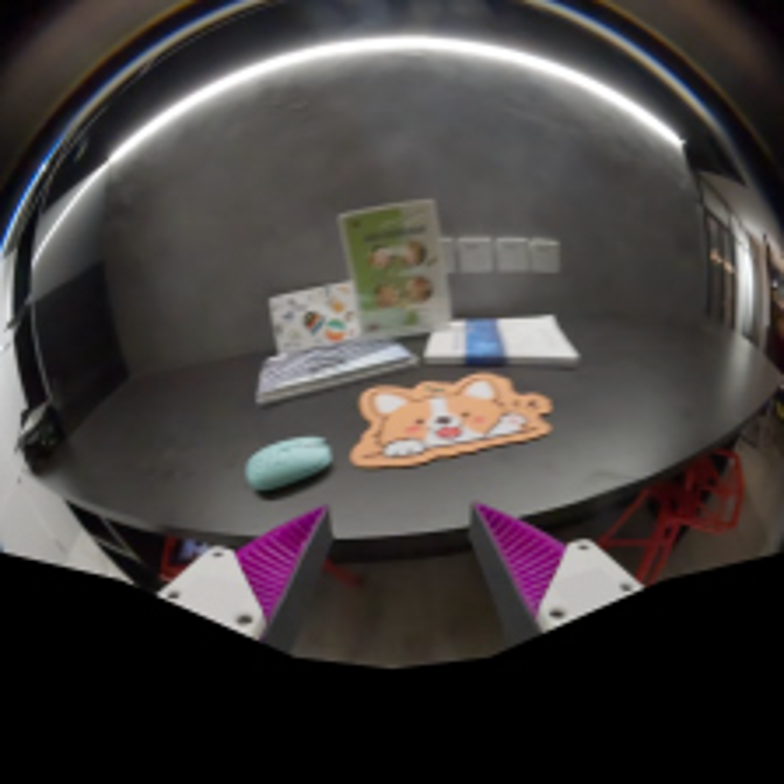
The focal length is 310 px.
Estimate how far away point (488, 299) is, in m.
0.753
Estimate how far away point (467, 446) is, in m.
0.351
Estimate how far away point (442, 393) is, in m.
0.467
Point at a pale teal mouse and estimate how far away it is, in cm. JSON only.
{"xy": [281, 463], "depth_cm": 31.3}
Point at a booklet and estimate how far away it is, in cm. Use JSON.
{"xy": [393, 250], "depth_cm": 62.7}
